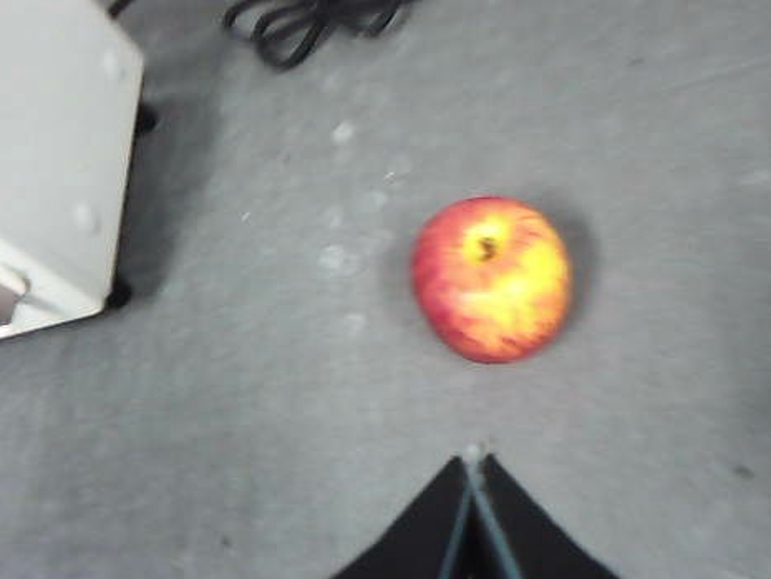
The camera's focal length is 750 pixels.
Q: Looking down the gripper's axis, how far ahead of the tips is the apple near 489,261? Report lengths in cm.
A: 21.0 centimetres
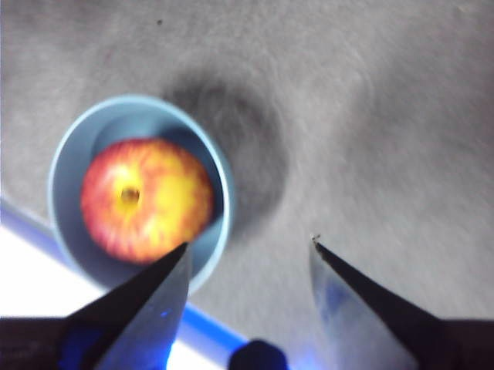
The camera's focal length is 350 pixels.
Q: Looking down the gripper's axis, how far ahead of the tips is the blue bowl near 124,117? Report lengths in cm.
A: 10.6 centimetres
